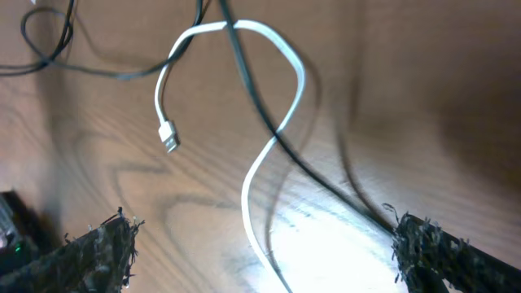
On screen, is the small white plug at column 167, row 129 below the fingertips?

no

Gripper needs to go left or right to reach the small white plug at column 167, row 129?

left

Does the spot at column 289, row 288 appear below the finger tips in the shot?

yes

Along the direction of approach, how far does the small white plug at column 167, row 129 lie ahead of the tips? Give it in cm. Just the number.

16.1

